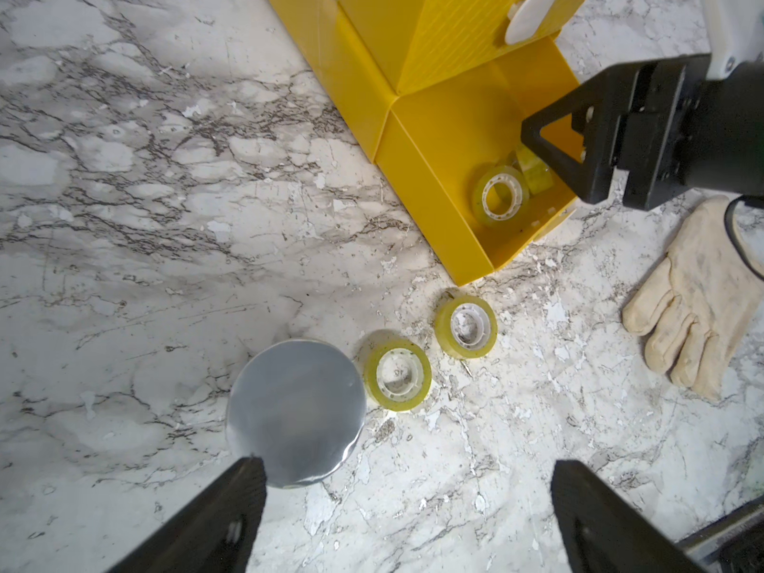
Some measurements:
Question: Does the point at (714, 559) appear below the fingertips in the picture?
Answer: yes

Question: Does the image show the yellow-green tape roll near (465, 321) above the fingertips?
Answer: yes

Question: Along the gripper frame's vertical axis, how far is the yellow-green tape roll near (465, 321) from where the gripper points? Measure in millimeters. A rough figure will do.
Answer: down: 57 mm

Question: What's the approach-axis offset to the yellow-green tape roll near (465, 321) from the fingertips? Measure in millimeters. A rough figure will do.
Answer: approx. 173 mm

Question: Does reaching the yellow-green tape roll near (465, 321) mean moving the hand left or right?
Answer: right

